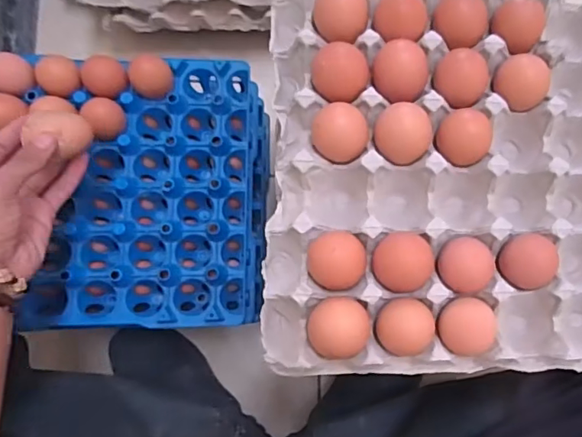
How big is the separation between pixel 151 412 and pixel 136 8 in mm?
507

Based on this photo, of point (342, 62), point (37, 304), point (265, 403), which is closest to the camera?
point (342, 62)

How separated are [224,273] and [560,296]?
33.6cm

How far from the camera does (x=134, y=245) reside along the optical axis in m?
0.568

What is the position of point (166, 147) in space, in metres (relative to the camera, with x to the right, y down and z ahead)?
(-0.121, -0.073, 0.574)

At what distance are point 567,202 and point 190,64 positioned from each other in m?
0.418

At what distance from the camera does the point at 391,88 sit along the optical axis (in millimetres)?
378

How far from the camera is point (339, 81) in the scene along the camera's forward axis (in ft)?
1.228

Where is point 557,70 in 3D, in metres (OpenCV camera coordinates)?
(0.220, -0.123, 0.381)

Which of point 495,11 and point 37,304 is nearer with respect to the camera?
point 495,11

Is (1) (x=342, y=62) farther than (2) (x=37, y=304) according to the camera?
No

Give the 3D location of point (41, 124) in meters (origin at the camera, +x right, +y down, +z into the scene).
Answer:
(-0.193, -0.076, 0.469)

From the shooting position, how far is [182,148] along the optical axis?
574 millimetres

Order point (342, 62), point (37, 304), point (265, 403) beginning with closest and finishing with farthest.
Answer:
1. point (342, 62)
2. point (37, 304)
3. point (265, 403)

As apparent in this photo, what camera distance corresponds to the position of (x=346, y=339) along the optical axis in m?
0.339

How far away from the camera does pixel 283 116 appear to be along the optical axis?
0.404 meters

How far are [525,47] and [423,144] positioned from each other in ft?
0.389

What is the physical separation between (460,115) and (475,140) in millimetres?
22

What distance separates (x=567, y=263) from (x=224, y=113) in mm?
385

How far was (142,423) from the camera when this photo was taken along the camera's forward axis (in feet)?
1.739

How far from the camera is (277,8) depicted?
431 millimetres

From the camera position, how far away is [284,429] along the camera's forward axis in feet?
2.325
